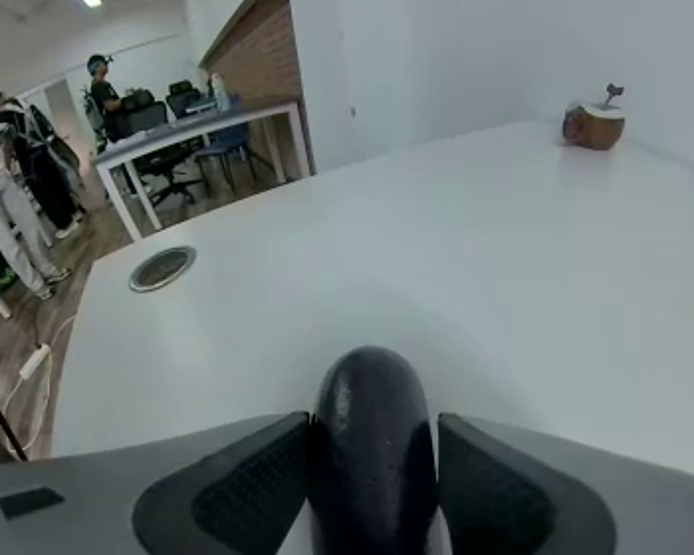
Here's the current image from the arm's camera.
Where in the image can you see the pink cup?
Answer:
not in frame
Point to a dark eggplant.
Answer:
x=371, y=508
